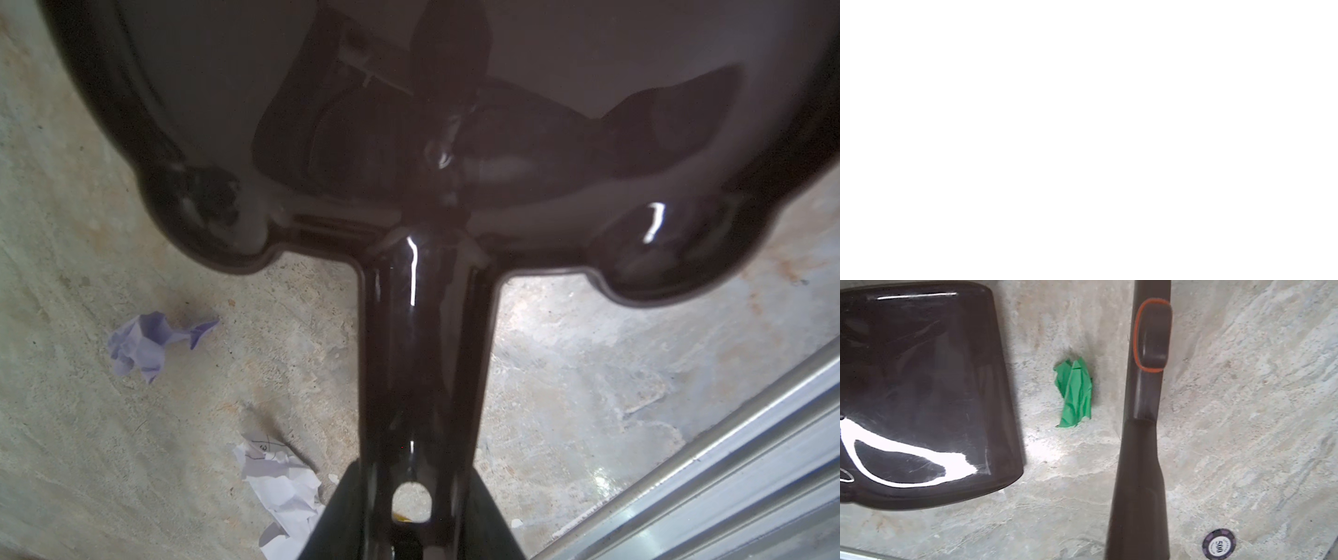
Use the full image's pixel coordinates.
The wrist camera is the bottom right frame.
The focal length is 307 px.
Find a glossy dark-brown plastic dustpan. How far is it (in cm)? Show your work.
Position in the image: (899, 386)
Edges: (842, 289), (870, 507)
Apparent size = √((870 − 842)² + (507 − 289)²) = 220 px
Actual size ≈ 15.9 cm
Distance = focal length × actual size ÷ apparent size = 307 × 15.9 ÷ 220 = 22.2 cm
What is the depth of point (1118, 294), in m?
0.264
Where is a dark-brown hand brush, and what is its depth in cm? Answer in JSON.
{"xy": [1145, 367], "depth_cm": 13.6}
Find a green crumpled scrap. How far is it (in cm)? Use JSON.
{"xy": [1075, 393], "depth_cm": 27.4}
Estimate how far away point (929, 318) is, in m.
0.229
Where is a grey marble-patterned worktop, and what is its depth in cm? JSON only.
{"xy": [1292, 310], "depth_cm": 28.5}
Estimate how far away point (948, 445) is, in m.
0.260
